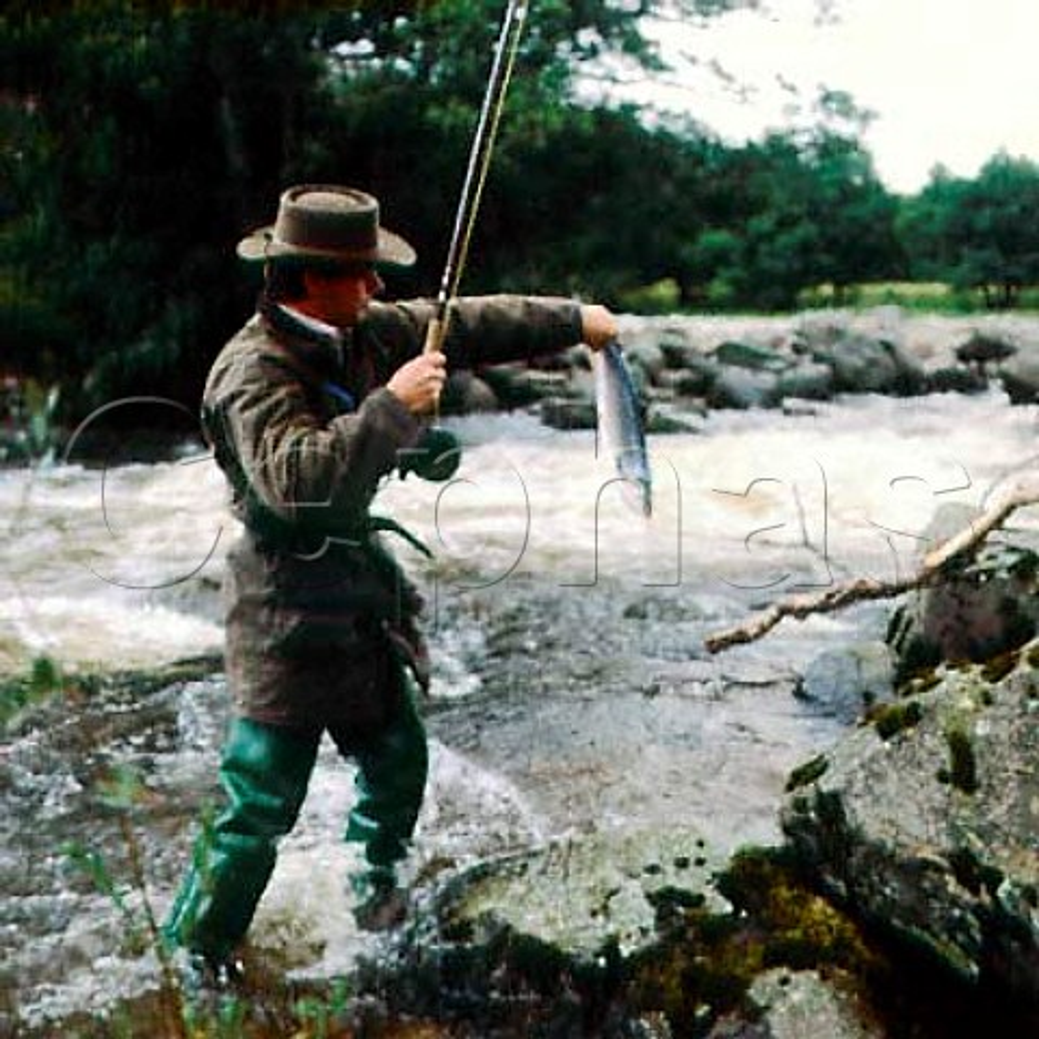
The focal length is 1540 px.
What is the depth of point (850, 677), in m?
5.37
